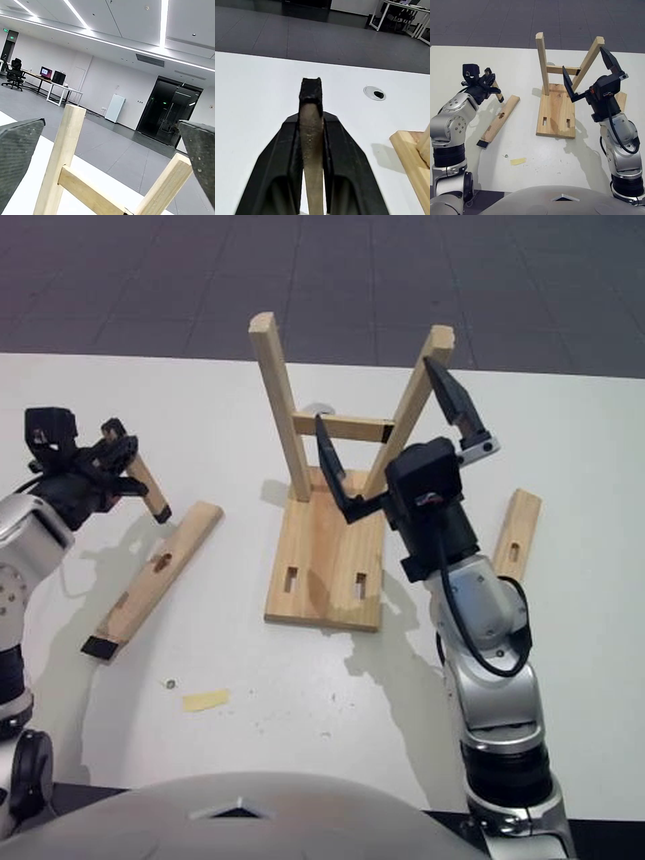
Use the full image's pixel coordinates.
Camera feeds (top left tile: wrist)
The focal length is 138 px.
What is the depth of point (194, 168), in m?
0.08
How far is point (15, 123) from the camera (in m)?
0.07
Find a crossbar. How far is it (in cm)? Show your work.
Pixel: (86, 190)
Edge pixels: (83, 203), (95, 187)
Size in the image = √((95 - 83)² + (203 - 187)²) = 20 px
True size ≈ 2.8 cm
Depth = focal length × true size / size in the image = 138 × 2.8 / 20 = 19.3 cm
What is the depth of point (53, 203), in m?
0.21
